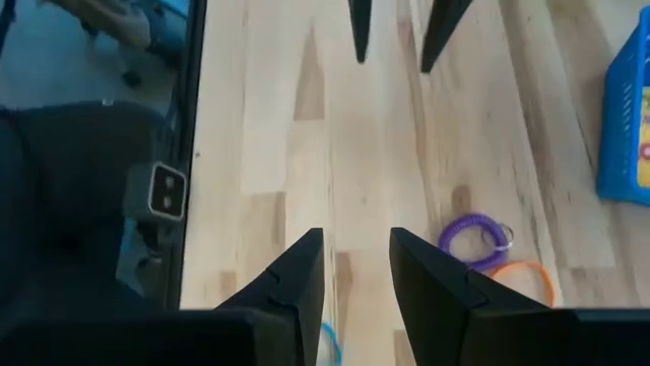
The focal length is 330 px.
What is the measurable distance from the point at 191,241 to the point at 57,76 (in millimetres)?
1567

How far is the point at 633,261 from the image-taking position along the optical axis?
25.3 cm

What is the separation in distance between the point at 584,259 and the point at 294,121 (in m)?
0.27

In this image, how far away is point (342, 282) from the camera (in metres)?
0.28

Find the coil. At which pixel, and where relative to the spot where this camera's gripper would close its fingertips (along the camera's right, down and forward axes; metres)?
(474, 239), offset (0.108, 0.029, 0.162)

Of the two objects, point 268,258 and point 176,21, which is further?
point 176,21

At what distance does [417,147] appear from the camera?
0.30 metres

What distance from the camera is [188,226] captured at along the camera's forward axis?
30.5 cm

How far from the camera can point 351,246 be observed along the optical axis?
282mm

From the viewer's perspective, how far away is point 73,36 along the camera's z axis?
4.668ft

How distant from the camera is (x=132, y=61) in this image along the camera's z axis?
4.397 feet

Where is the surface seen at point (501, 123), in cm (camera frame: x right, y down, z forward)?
(15.4, -5.3, 29.7)

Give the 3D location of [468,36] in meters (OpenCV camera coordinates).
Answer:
(0.137, -0.145, 0.326)

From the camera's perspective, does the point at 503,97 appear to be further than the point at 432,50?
Yes

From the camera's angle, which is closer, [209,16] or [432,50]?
[432,50]

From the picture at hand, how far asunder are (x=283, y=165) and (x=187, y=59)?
17.2 centimetres

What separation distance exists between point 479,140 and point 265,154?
198 millimetres

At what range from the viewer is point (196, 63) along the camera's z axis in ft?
1.17
